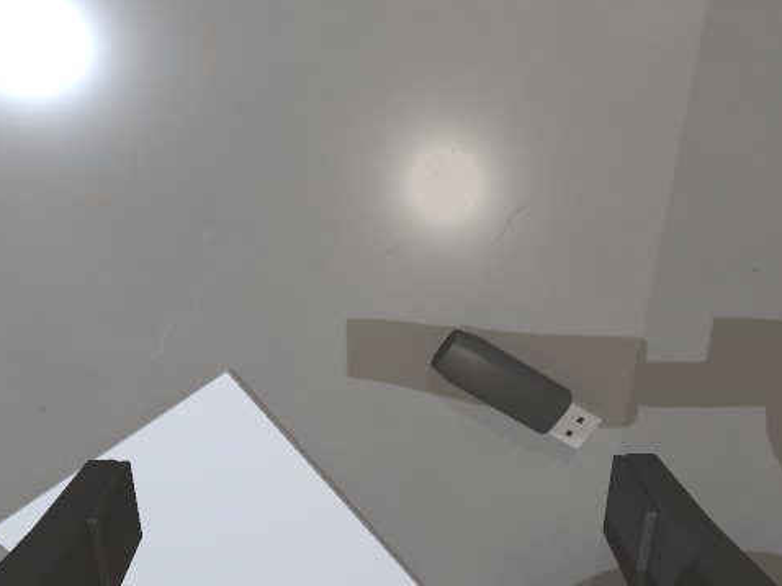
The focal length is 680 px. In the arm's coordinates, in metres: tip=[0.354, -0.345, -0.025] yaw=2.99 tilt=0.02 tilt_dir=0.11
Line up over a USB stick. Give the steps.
USB stick: at (514, 388)
Spot straight below the gripper: (375, 329)
Offset right in the image ~ 0.040 m
Offset up in the image ~ -0.014 m
Image right, in the arm's axes = (cos(yaw), sin(yaw)) = (cos(2.99), sin(2.99)) = (-0.989, 0.151)
Image up, in the arm's axes = (-sin(yaw), cos(yaw)) = (-0.151, -0.989)
Move = offset right * image right + offset up * image up = 0.040 * (-0.989, 0.151) + (-0.014) * (-0.151, -0.989) = (-0.037, 0.020) m
Target = tip + move = (0.354, -0.345) + (-0.037, 0.020) = (0.317, -0.325) m
Distance to move = sqrt((-0.037)**2 + 0.020**2) = 0.042 m
Already lined up (within 0.02 m)? 0.042 >= 0.02, so no
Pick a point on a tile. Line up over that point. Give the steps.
Tile: at (231, 503)
Spot straight below the gripper: (375, 329)
Offset right in the image ~ -0.046 m
Offset up in the image ~ -0.060 m
Image right, in the arm's axes = (cos(yaw), sin(yaw)) = (cos(2.99), sin(2.99)) = (-0.989, 0.151)
Image up, in the arm's axes = (-sin(yaw), cos(yaw)) = (-0.151, -0.989)
Move = offset right * image right + offset up * image up = -0.046 * (-0.989, 0.151) + (-0.060) * (-0.151, -0.989) = (0.055, 0.052) m
Target = tip + move = (0.354, -0.345) + (0.055, 0.052) = (0.409, -0.293) m
Distance to move = sqrt(0.055**2 + 0.052**2) = 0.076 m
Already lined up (within 0.02 m)? 0.076 >= 0.02, so no
